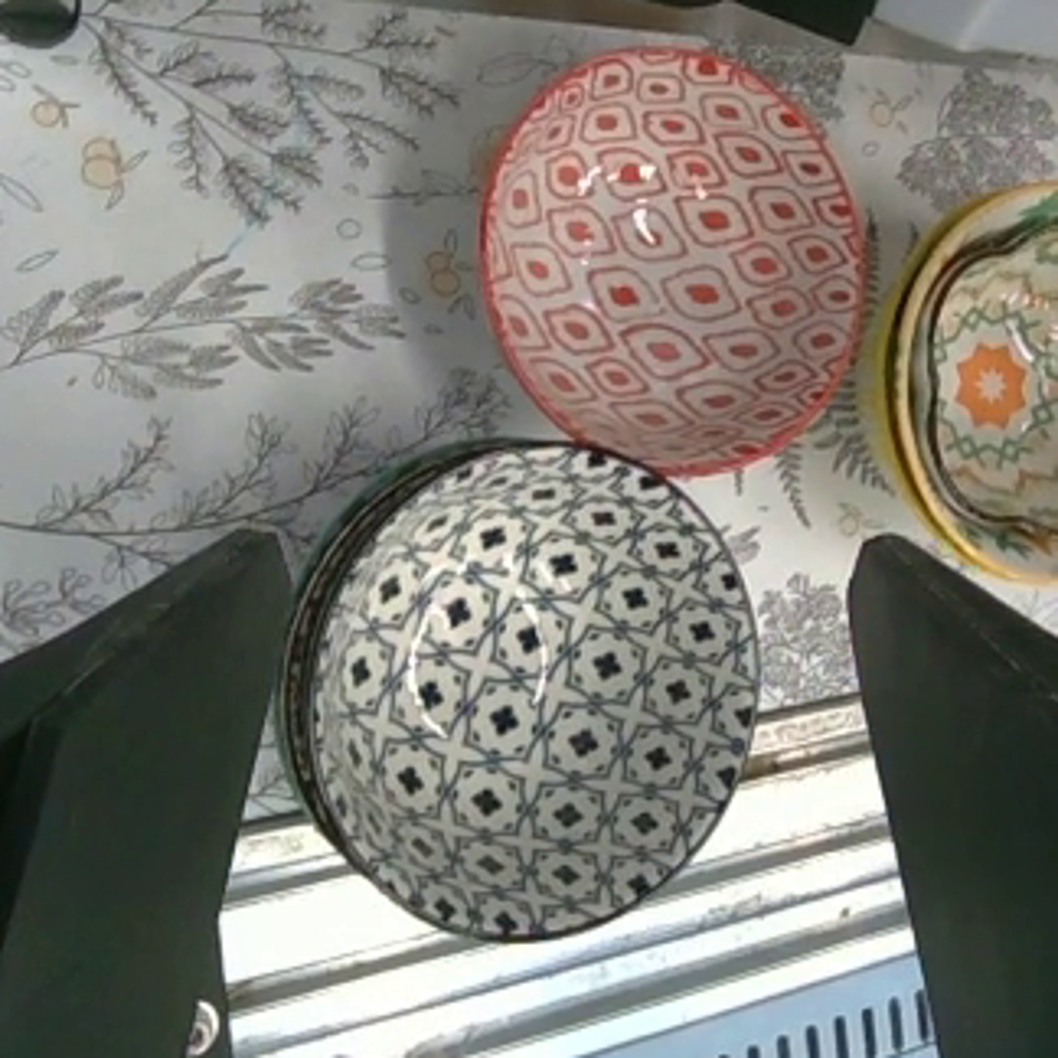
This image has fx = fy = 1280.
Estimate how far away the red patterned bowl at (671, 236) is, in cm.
36.8
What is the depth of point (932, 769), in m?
0.117
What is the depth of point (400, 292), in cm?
37.3
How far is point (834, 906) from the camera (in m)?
0.417
